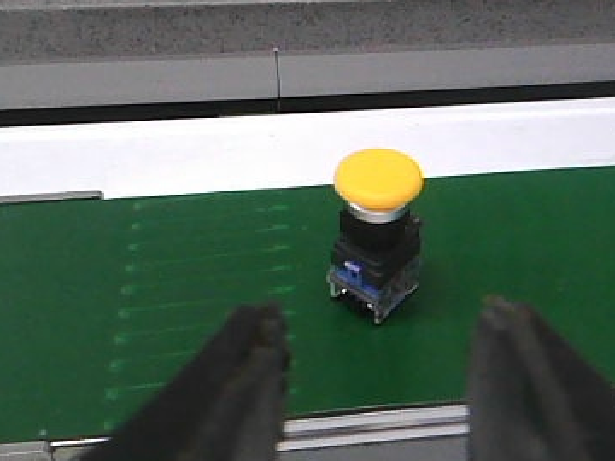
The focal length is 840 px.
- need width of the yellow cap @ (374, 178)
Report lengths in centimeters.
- Close to 3.7 centimeters.
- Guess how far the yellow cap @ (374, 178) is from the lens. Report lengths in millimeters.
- 353 millimeters from the camera.
